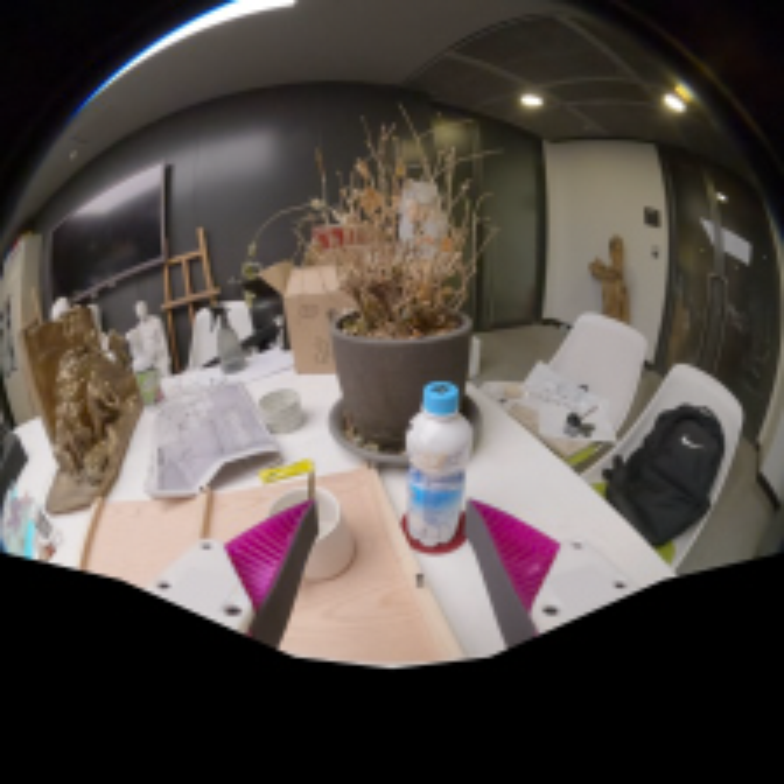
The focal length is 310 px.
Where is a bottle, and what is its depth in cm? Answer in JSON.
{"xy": [439, 442], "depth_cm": 27.0}
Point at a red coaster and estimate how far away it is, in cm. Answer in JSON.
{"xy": [442, 551], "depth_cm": 33.3}
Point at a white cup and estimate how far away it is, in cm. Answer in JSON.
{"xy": [330, 554], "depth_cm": 28.3}
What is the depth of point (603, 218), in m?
2.399
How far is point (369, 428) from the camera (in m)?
0.477
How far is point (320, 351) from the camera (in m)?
0.774
